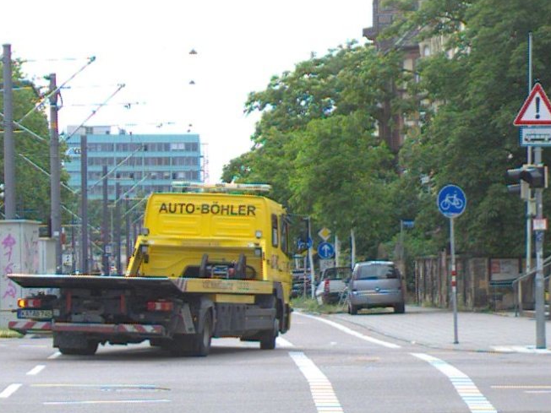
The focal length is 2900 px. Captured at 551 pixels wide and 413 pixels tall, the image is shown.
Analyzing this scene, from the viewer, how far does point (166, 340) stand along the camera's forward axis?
41.9 meters

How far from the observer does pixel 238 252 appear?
48.8 metres

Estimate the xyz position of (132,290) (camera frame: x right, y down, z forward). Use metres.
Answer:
(-2.07, 1.21, 41.71)

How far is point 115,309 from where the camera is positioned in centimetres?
4185

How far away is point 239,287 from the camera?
44702mm

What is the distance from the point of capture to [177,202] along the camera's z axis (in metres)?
49.1

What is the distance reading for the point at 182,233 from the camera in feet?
160

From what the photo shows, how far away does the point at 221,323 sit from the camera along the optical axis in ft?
145

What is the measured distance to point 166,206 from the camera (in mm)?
49038

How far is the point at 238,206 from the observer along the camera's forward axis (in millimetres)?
48787
